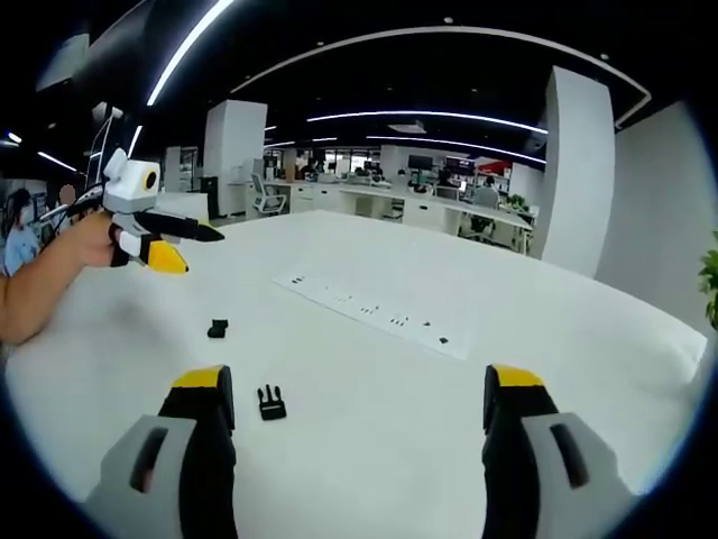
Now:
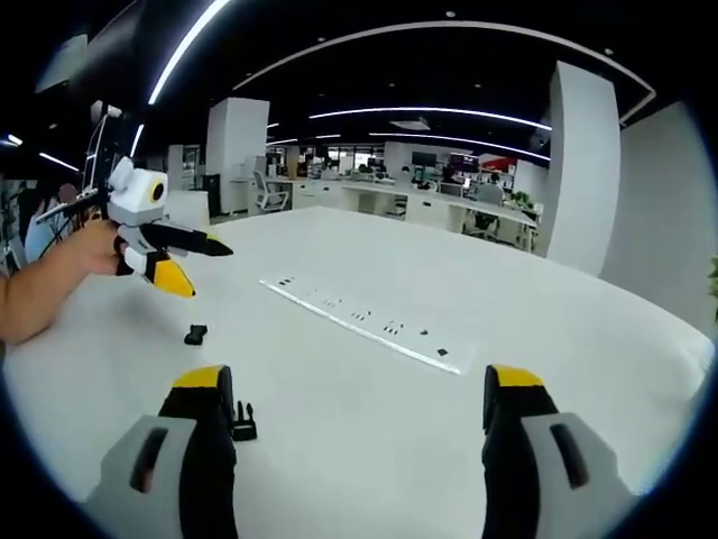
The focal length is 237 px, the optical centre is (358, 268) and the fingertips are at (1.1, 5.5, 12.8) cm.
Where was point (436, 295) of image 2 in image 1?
[436, 293]
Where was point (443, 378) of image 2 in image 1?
[445, 364]
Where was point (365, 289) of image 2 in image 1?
[370, 286]
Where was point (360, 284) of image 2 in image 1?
[366, 282]
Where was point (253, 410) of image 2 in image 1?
[280, 392]
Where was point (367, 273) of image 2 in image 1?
[371, 273]
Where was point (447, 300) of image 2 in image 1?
[446, 297]
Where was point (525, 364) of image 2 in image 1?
[524, 363]
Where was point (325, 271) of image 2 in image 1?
[332, 270]
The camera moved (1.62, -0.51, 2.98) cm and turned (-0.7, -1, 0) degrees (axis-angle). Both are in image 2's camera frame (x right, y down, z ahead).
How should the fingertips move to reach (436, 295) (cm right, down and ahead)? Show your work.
Match in image 1: (436, 293)
Lens distortion: small
With the camera's turn undone = (436, 293) rotated by (0.7, 1, 0) degrees = (441, 290)
Disparity in x = 441 − 436 = 5 px, too small to triangulate
Estimated depth ≈ 32.5 cm
Right of the camera ≈ 11.3 cm
Down from the camera ≈ 4.0 cm
Offset = (right, down, depth) − fingertips = (11.3, 4.0, 32.5) − (1.1, 5.5, 12.8) = (10.2, -1.5, 19.7) cm
Between the fingers? no
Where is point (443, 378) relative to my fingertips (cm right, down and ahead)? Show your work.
Match in image 1: (445, 364)
Lens distortion: too large to triangulate
Estimated depth ≈ 18.4 cm
Right of the camera ≈ 7.6 cm
Down from the camera ≈ 9.8 cm
Offset = (right, down, depth) − fingertips = (7.6, 9.8, 18.4) − (1.1, 5.5, 12.8) = (6.5, 4.3, 5.6) cm
Between the fingers? no
